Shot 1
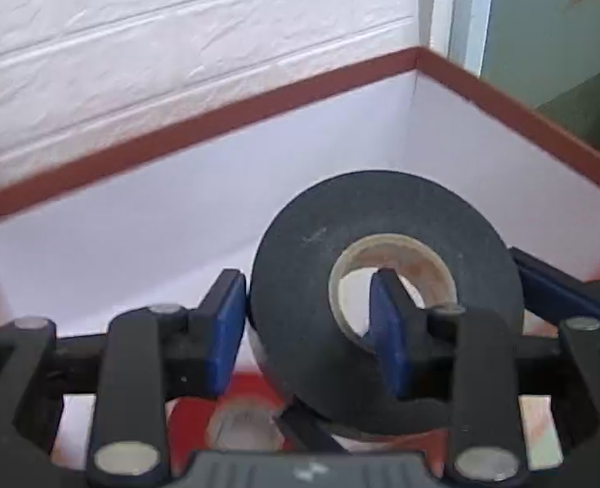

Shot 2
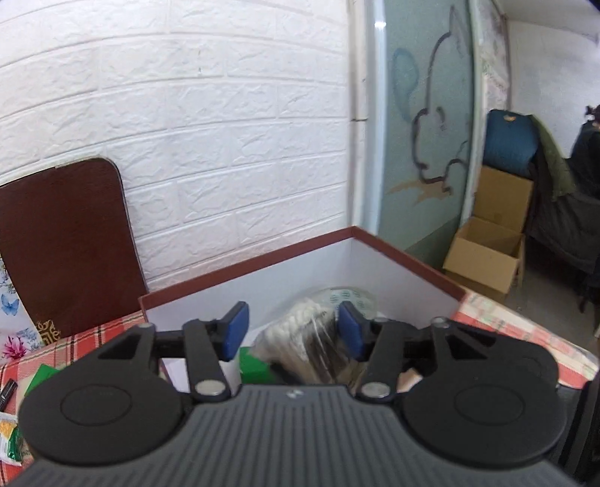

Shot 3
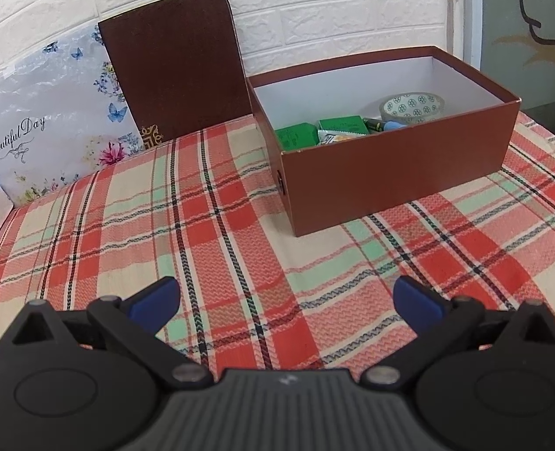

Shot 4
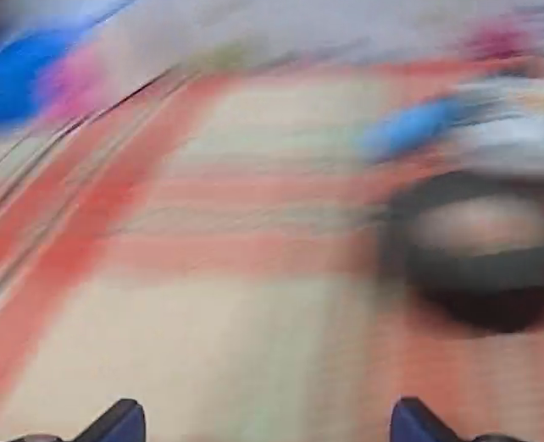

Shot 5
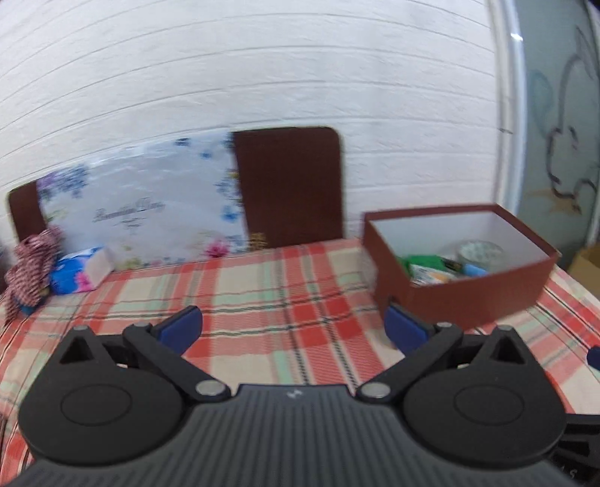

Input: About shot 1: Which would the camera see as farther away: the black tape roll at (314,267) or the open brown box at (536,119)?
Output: open brown box
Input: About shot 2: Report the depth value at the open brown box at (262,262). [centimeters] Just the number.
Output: 30.3
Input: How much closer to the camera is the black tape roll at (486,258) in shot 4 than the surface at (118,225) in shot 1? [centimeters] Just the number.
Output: 11.2
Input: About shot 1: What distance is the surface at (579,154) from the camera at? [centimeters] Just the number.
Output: 29.5
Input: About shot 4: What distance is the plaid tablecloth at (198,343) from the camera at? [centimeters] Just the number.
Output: 19.6
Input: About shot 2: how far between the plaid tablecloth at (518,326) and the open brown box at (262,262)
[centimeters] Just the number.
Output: 38.0
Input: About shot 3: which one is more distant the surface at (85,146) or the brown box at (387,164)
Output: surface at (85,146)
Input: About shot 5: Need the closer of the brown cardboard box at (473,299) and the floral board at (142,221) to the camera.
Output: brown cardboard box
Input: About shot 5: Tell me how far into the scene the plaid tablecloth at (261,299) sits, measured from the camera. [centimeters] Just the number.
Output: 42.3
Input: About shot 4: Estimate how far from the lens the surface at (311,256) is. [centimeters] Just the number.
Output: 22.8
